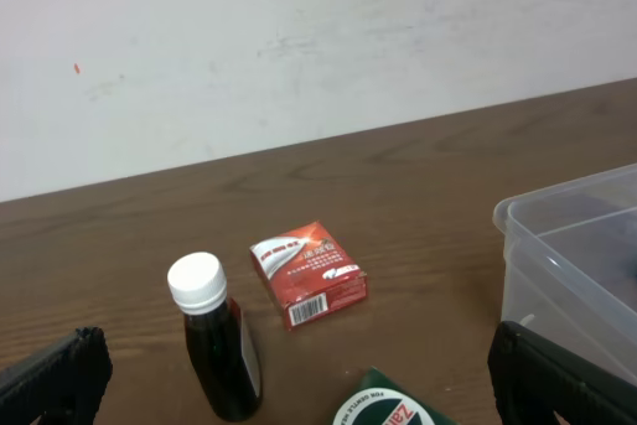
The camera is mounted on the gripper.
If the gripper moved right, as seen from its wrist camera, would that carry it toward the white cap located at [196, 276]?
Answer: no
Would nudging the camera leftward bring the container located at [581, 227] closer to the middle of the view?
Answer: no
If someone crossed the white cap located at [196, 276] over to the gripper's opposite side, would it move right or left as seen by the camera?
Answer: right
